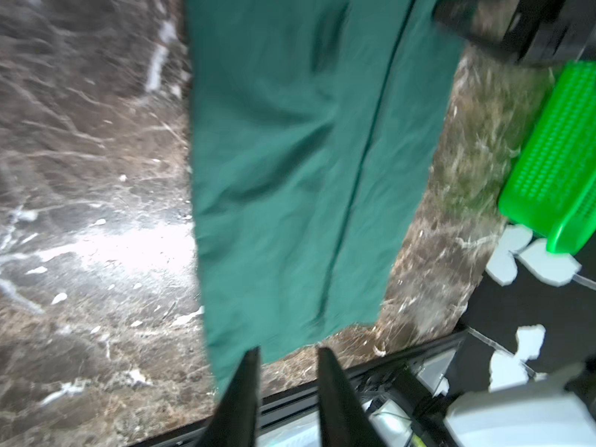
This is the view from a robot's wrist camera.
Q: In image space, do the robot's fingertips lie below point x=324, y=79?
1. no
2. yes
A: 2
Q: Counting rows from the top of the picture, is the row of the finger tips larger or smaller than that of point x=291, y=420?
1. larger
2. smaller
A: 2
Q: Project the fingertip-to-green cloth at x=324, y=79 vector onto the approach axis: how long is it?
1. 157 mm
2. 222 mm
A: 1
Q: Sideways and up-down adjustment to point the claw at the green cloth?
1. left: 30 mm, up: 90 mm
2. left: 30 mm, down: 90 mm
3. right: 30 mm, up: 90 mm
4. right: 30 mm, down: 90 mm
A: 3
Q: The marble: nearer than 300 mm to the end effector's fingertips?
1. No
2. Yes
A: 2
